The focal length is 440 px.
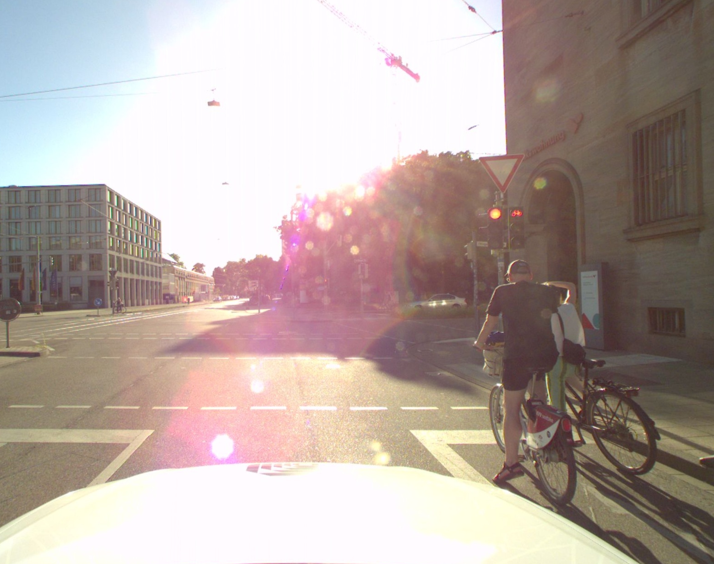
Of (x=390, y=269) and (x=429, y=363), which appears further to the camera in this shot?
(x=390, y=269)

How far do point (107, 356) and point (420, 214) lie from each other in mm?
38885

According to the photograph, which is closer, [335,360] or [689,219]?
[689,219]

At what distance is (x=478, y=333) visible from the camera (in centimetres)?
439

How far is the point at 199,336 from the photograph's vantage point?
16.5 meters

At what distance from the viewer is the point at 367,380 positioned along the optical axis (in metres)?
8.41

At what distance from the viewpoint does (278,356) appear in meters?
11.2

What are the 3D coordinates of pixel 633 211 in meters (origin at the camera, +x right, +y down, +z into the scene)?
(5.58, -1.43, 10.58)

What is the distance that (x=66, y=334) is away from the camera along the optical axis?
1660cm

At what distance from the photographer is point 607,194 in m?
11.3

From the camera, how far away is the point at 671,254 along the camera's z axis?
9.74 meters

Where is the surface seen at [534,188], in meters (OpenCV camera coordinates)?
(5.01, -2.70, 14.42)

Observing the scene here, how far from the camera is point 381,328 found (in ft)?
66.8

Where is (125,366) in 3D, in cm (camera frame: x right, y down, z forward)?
(-528, 189, 925)

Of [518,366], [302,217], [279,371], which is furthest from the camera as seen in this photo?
[302,217]

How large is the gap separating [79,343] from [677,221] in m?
15.8

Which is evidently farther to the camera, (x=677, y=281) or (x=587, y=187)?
(x=587, y=187)

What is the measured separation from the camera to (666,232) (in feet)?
32.0

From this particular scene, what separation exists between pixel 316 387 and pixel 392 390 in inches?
51.3

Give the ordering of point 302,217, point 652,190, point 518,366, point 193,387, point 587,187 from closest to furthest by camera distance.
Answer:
point 518,366
point 193,387
point 652,190
point 587,187
point 302,217

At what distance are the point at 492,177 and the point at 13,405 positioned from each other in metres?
8.89

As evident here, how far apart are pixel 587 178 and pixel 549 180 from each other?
7.50ft

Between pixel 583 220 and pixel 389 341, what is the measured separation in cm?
640
